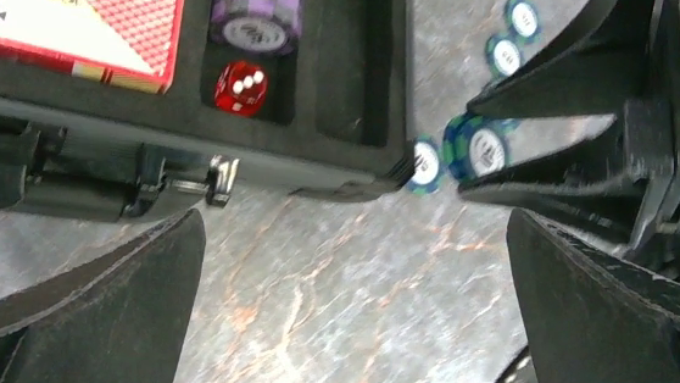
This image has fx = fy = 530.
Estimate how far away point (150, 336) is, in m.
0.110
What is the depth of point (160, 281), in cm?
11.5
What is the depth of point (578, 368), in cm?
10.1
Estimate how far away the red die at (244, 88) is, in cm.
22.1
